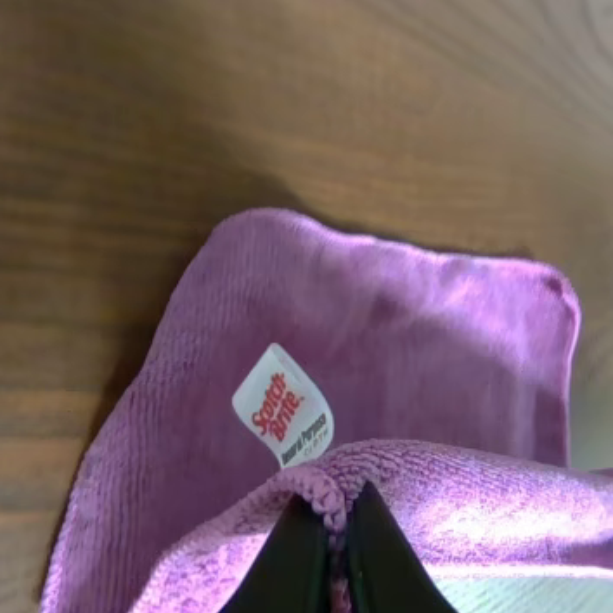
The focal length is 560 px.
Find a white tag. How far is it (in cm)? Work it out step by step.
Position in the image: (281, 406)
Endpoints: (254, 436), (313, 384)
Span in the image = √((313 − 254)² + (436 − 384)²) = 79 px
Real span ≈ 3.1 cm
Depth = focal length × real span / span in the image = 560 × 3.1 / 79 = 22.0 cm
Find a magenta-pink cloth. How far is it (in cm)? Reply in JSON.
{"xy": [428, 335], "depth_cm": 26.9}
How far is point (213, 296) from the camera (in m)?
0.193
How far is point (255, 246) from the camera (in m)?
0.204
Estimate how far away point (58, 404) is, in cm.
16.2
